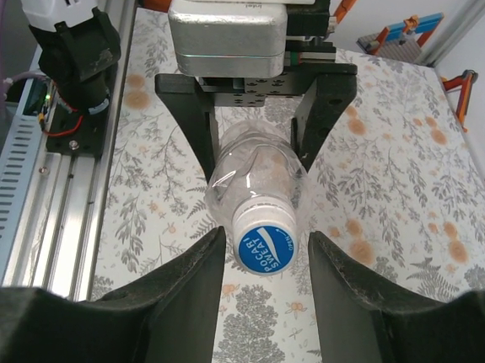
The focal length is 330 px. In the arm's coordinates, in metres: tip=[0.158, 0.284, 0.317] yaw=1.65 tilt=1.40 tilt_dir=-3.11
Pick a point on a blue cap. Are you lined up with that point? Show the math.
Blue cap: pixel (266, 249)
Spot straight below the gripper: (266, 237)
Gap right in the image ≈ 0.001 m
Gap up in the image ≈ -0.006 m
Image right, in the arm's axes = (cos(yaw), sin(yaw)) = (cos(1.65), sin(1.65)) = (-0.079, 0.997)
Image up, in the arm's axes = (-sin(yaw), cos(yaw)) = (-0.997, -0.079)
Move = gap right * image right + gap up * image up = 0.001 * (-0.079, 0.997) + (-0.006) * (-0.997, -0.079) = (0.006, 0.001) m
New position = tip + move = (0.158, 0.284) + (0.006, 0.001) = (0.164, 0.285) m
Length of the move = sqrt(0.006^2 + 0.001^2) = 0.006 m
Lined up (within 0.02 m)? 0.006 < 0.02, so yes
